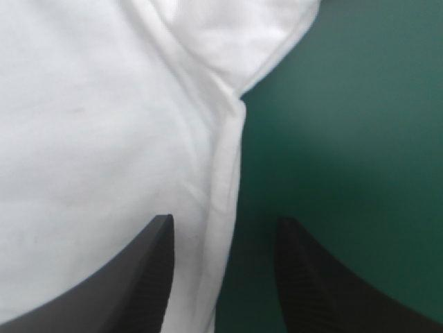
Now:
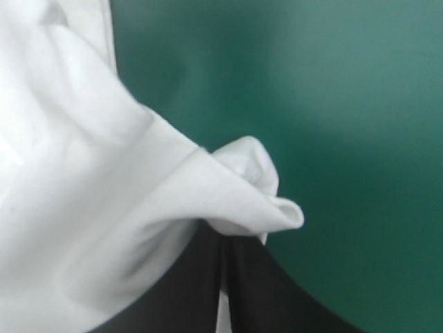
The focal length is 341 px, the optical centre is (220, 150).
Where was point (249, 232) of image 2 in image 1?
moved
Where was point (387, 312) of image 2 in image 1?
out of view
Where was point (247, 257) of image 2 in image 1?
on the gripper
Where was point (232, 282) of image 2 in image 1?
on the gripper
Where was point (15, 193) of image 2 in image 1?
out of view
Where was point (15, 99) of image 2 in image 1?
out of view
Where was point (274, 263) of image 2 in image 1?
on the gripper
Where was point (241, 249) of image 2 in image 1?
on the gripper
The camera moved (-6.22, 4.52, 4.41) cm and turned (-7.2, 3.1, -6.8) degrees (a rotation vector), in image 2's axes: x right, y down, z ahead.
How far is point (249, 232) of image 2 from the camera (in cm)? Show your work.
Same point in image 1: it moved, so can't triangulate
Estimated depth: about 10.4 cm
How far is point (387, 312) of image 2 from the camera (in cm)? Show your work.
Same point in image 1: out of view, so can't triangulate
Estimated depth: about 13.0 cm
